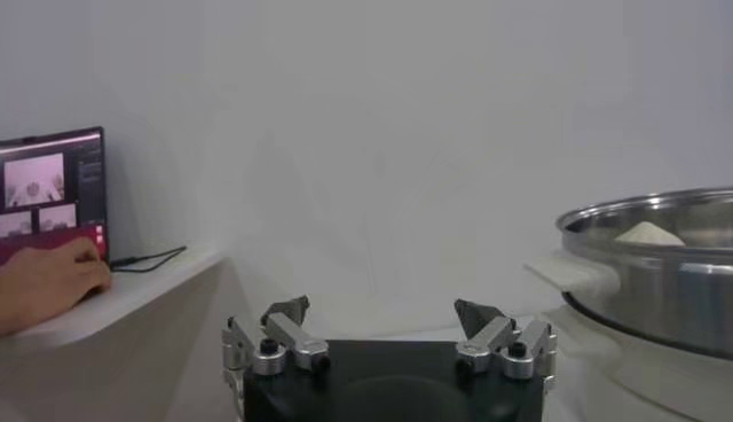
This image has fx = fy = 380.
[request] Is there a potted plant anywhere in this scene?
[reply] No, there isn't.
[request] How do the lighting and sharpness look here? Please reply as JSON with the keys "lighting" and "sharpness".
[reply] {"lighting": "dim and even", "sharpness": "slightly soft"}
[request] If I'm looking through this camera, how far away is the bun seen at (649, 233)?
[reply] 0.409 m.
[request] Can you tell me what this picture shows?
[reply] A robot gripper with metal jaws faces a plain pale wall, with a hand by a screen on a white shelf at left and a metal pot holding something pale at right.
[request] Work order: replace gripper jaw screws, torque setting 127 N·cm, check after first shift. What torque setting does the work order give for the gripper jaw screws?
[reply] The work order gives a torque setting of 127 N·cm.
